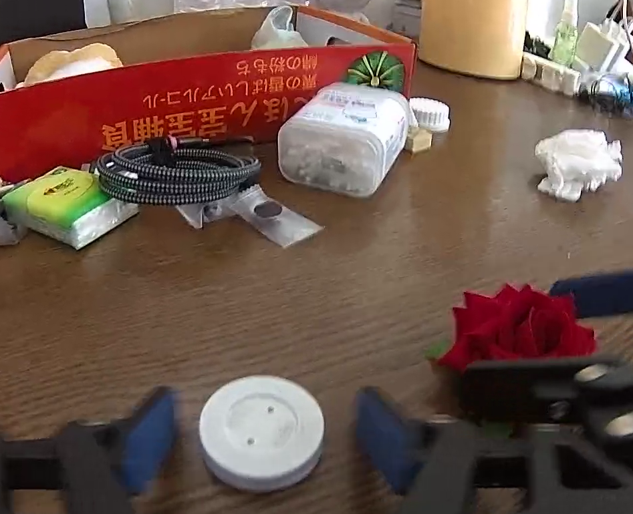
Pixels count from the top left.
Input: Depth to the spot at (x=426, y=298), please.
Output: about 22.1 cm
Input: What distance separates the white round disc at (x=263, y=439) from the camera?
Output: about 14.6 cm
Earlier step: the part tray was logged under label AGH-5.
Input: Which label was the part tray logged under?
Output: AGH-5
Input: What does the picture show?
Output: A gripper's blurry jaws sit on either side of a round white object on a brown table, with various small items and a red box behind it.
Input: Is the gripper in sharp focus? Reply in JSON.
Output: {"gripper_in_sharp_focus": false}
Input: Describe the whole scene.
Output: A brown wood-grain table holds a red open box, a coiled cable, a clear plastic container, a green and white packet and a crumpled white tissue. In front, dark jaws with blue pads are on either side of a round white disc, with a red flower to the right. More odds and ends are at the back of the table.
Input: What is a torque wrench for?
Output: It tightens a bolt or nut to a set torque.
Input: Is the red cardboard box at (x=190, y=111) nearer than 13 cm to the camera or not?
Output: no
